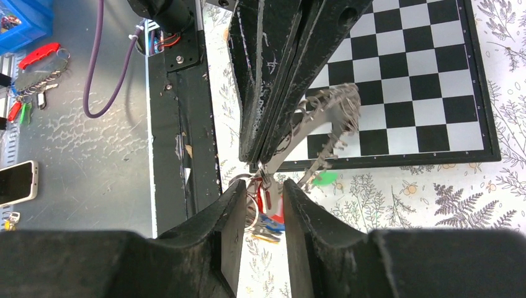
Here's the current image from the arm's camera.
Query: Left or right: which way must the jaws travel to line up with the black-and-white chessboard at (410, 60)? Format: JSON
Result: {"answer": "right"}
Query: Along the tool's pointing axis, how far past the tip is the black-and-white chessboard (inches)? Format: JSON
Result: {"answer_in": 9.8}
